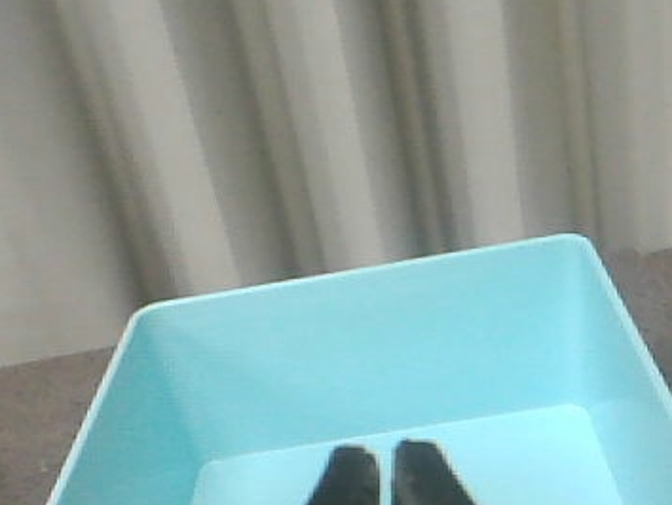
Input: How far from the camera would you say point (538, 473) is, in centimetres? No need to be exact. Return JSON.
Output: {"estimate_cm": 46}
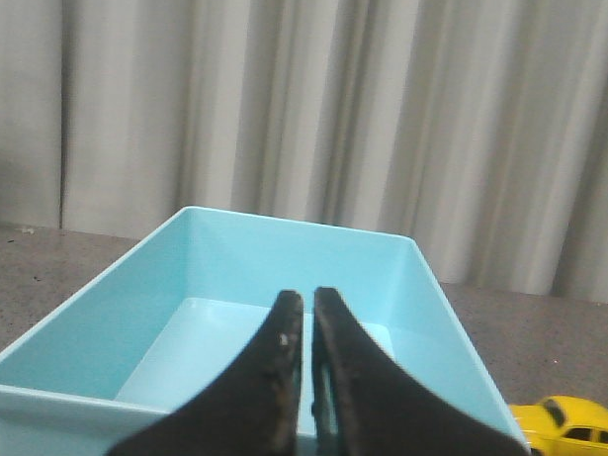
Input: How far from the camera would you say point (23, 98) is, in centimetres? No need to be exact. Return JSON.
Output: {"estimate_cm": 61}
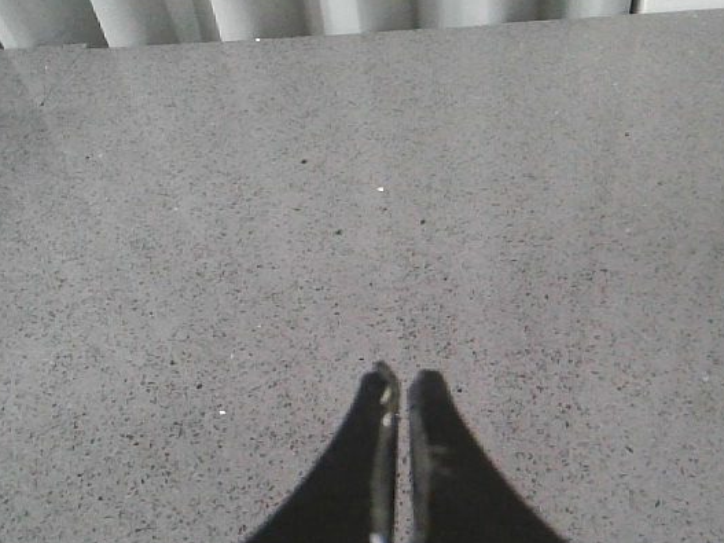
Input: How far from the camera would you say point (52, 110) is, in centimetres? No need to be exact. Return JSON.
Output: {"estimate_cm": 64}
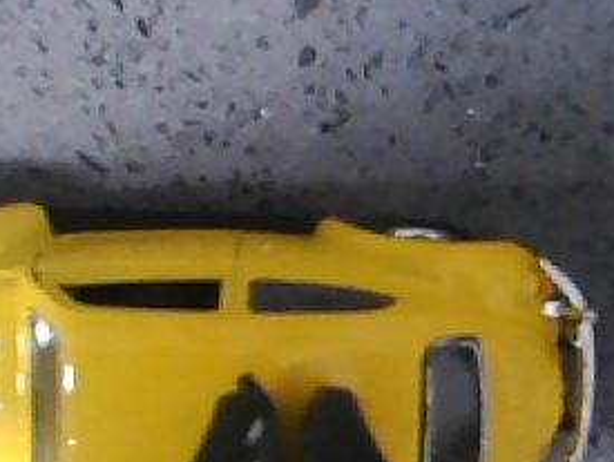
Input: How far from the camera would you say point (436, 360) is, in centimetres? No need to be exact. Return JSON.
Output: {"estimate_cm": 13}
